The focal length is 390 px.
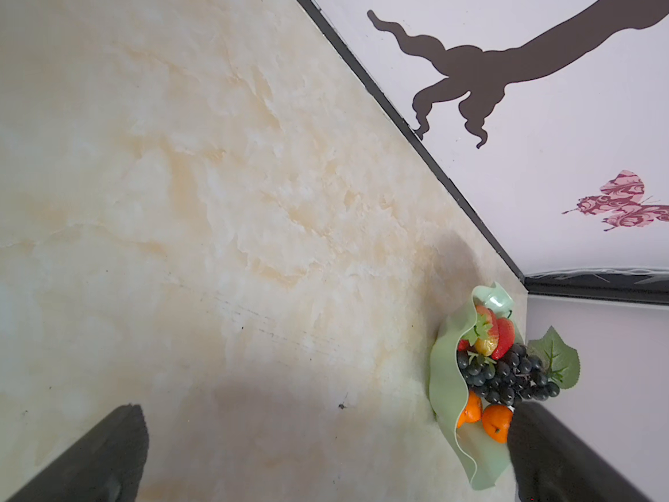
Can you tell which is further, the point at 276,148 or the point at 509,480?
the point at 509,480

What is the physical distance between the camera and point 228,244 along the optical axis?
27.7 centimetres

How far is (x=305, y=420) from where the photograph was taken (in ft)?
1.116

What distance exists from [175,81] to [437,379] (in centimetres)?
40.3

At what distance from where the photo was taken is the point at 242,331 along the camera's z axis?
28.8 cm

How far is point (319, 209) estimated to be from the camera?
34.9 centimetres

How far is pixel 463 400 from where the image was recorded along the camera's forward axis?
42.7 centimetres

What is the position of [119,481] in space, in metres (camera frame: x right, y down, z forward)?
(-0.049, 0.048, 0.091)

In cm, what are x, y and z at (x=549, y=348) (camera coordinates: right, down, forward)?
(31.0, 12.9, 58.2)

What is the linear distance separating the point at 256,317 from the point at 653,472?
793 mm

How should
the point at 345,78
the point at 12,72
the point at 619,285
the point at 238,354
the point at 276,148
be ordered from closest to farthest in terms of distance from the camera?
the point at 12,72
the point at 238,354
the point at 276,148
the point at 345,78
the point at 619,285

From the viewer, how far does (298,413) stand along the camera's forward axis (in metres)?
0.334

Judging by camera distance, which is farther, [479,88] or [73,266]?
[479,88]

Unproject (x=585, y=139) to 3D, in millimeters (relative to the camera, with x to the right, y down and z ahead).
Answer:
(319, -134, 486)

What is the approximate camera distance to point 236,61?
27.8 cm

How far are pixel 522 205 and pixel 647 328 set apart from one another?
0.368 metres

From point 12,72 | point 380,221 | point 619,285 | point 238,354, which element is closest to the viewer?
point 12,72

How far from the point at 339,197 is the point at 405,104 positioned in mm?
181

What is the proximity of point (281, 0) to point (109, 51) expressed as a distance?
0.159m

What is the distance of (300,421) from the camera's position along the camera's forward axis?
1.097 ft

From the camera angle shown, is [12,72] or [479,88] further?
[479,88]

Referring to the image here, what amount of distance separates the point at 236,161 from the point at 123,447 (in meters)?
0.217

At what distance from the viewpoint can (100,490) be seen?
8.5 cm
